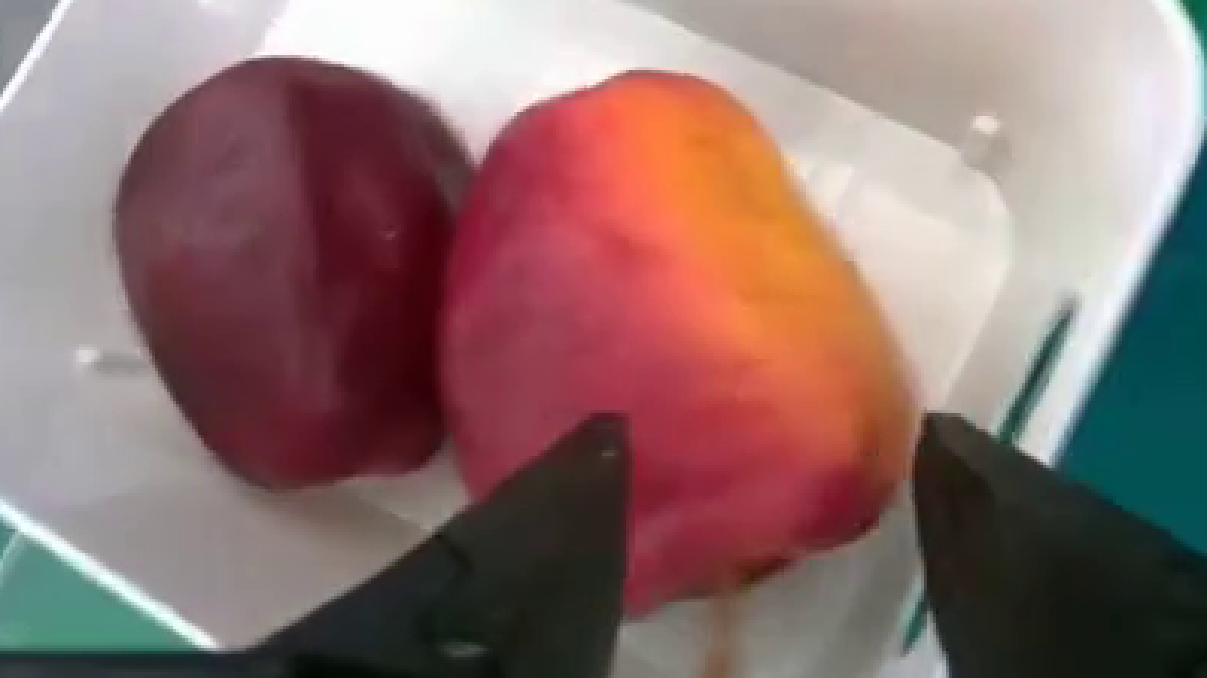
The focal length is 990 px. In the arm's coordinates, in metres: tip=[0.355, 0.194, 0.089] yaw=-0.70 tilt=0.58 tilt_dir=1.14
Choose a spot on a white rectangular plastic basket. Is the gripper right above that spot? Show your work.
White rectangular plastic basket: at (1096, 62)
Where the gripper would land: (799, 463)
Error right in the image ~ 0.043 m
Error up in the image ~ 0.056 m
Image right, in the arm's axes = (cos(yaw), sin(yaw)) = (cos(-0.70), sin(-0.70)) = (0.765, -0.644)
Image up, in the arm's axes = (-sin(yaw), cos(yaw)) = (0.644, 0.765)
Move = error right * image right + error up * image up = 0.043 * (0.765, -0.644) + 0.056 * (0.644, 0.765) = (0.069, 0.015) m
Goal = tip + move = (0.355, 0.194) + (0.069, 0.015) = (0.424, 0.209) m
Length of the move = sqrt(0.069**2 + 0.015**2) = 0.071 m
Lined up (within 0.02 m)? 0.071 >= 0.02, so no
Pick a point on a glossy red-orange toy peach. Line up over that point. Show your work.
Glossy red-orange toy peach: at (670, 320)
Where the gripper would land: (799, 463)
Error right in the image ~ -0.017 m
Error up in the image ~ 0.020 m
Image right, in the arm's axes = (cos(yaw), sin(yaw)) = (cos(-0.70), sin(-0.70)) = (0.765, -0.644)
Image up, in the arm's axes = (-sin(yaw), cos(yaw)) = (0.644, 0.765)
Move = error right * image right + error up * image up = -0.017 * (0.765, -0.644) + 0.020 * (0.644, 0.765) = (0.000, 0.026) m
Goal = tip + move = (0.355, 0.194) + (0.000, 0.026) = (0.355, 0.220) m
Length of the move = sqrt(0.000**2 + 0.026**2) = 0.026 m
Already lined up (within 0.02 m)? 0.026 >= 0.02, so no
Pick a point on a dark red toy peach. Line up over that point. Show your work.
Dark red toy peach: at (290, 305)
Where the gripper would land: (799, 463)
Error right in the image ~ -0.083 m
Error up in the image ~ 0.027 m
Image right, in the arm's axes = (cos(yaw), sin(yaw)) = (cos(-0.70), sin(-0.70)) = (0.765, -0.644)
Image up, in the arm's axes = (-sin(yaw), cos(yaw)) = (0.644, 0.765)
Move = error right * image right + error up * image up = -0.083 * (0.765, -0.644) + 0.027 * (0.644, 0.765) = (-0.046, 0.074) m
Goal = tip + move = (0.355, 0.194) + (-0.046, 0.074) = (0.309, 0.268) m
Length of the move = sqrt((-0.046)**2 + 0.074**2) = 0.087 m
Already lined up (within 0.02 m)? 0.087 >= 0.02, so no
